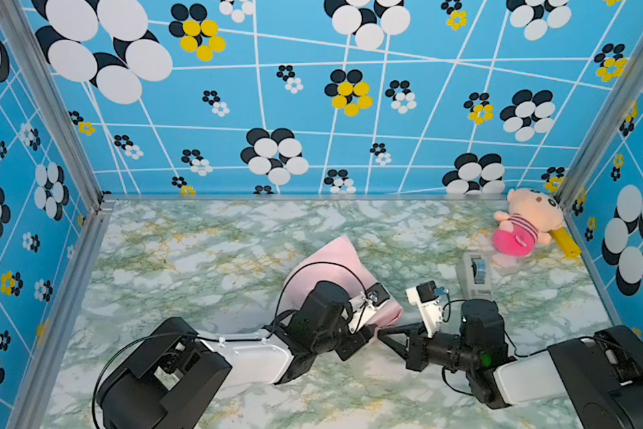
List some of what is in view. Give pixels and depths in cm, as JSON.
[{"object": "pink plush pig toy", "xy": [531, 218], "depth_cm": 109.9}]
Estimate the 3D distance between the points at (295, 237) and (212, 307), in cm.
25.7
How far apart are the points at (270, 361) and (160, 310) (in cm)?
46.0
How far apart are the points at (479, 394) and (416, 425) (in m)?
0.171
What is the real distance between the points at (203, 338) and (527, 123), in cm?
90.7
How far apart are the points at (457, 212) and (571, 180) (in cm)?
28.5
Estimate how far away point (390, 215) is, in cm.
119.6
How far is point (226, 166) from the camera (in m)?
1.206
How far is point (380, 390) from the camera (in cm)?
91.5
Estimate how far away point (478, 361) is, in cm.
77.4
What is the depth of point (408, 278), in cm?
107.8
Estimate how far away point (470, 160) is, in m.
1.188
